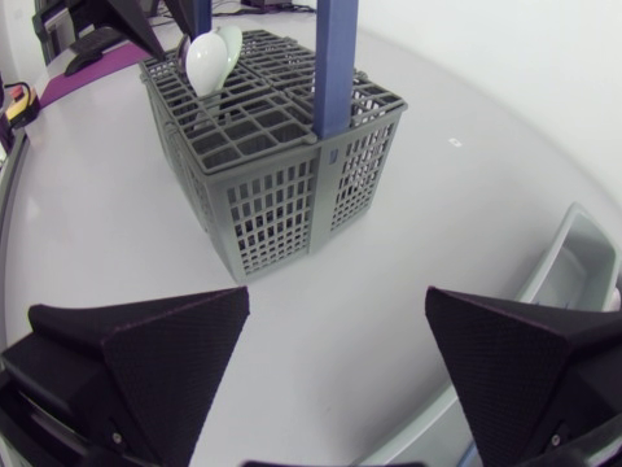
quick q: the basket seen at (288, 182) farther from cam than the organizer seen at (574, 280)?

No.

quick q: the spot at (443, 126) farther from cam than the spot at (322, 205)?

Yes.

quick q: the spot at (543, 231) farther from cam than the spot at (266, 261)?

Yes.

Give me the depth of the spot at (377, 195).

Approx. 29.5 centimetres.

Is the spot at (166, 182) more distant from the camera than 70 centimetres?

No.

